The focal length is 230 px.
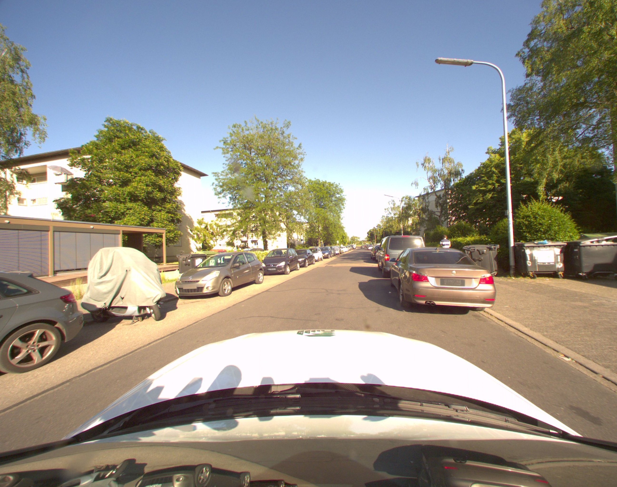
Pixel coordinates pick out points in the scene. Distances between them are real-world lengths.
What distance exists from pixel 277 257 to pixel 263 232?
18427 millimetres

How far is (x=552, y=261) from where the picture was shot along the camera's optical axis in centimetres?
810

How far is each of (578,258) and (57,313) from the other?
13.4 meters

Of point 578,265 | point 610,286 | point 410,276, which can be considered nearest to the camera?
point 410,276

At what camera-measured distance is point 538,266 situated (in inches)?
323

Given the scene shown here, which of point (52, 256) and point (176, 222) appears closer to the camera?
point (52, 256)

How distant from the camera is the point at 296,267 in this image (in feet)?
51.5

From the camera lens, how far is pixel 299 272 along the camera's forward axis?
14.3 meters

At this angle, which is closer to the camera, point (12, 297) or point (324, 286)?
point (12, 297)

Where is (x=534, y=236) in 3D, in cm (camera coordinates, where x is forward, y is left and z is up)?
(892, -858, 20)

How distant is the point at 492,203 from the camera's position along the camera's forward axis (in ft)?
118

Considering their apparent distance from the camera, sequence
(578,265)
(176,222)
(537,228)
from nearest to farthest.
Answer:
(578,265), (537,228), (176,222)

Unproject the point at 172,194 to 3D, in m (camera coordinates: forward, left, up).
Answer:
(24.38, 14.85, 4.96)

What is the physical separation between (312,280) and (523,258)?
26.6 ft

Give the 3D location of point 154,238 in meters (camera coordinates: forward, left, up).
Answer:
(20.78, 14.27, 0.33)

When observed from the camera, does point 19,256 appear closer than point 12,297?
No

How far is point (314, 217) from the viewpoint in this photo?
66739 mm

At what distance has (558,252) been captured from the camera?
808cm

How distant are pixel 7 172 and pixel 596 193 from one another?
6249 cm

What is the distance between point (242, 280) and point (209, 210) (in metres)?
64.6

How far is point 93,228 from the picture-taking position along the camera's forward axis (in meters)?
12.6

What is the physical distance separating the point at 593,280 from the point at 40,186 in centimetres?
5031

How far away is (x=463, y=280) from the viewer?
15.4 feet
